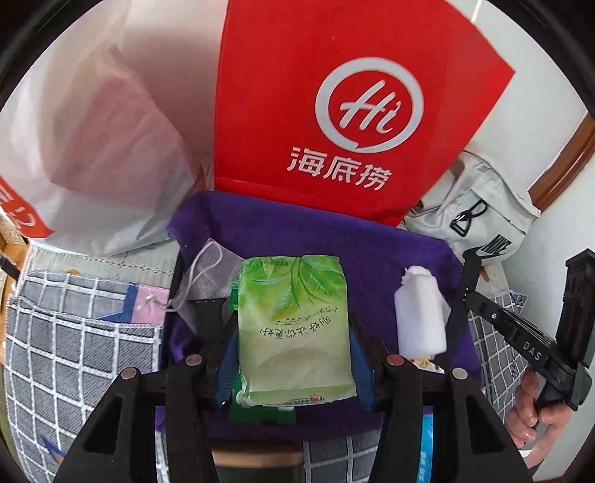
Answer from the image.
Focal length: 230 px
Which is closer: pixel x=210, y=387, pixel x=350, y=274?

In the depth comparison of pixel x=210, y=387 and pixel x=350, y=274, the closer one is pixel x=210, y=387.

How far is pixel x=210, y=387 to pixel x=117, y=354?

Straight-line distance, pixel x=210, y=387 to pixel x=117, y=354: 155 millimeters.

Less than 100 millimeters between the lens and pixel x=158, y=169? Yes or no?

No.

I want to know how far pixel x=117, y=354 is from the camera.

Pixel x=117, y=354 sits 144 millimeters from the camera.

Compute the norm of the vector from pixel x=350, y=274 to pixel x=408, y=291.

In the real scene, pixel x=350, y=274 and pixel x=408, y=291 are separated by 66 millimeters, point to point.

Give me the range from the camera to pixel x=430, y=111.

The camera is separated from pixel x=430, y=111 by 129 millimeters.

Depth order question: does pixel x=176, y=261 come after pixel x=408, y=291 going away from the camera? Yes or no?

No.

